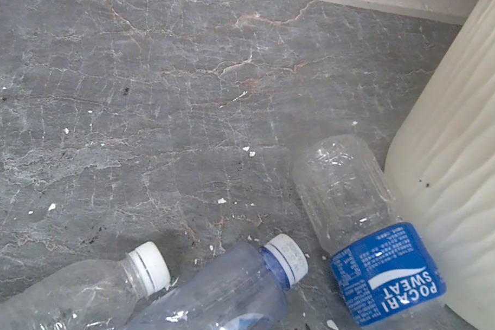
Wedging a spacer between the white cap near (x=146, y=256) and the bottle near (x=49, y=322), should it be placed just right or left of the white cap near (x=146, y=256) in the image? Left
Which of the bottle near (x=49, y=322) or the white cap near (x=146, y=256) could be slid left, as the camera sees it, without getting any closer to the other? The bottle
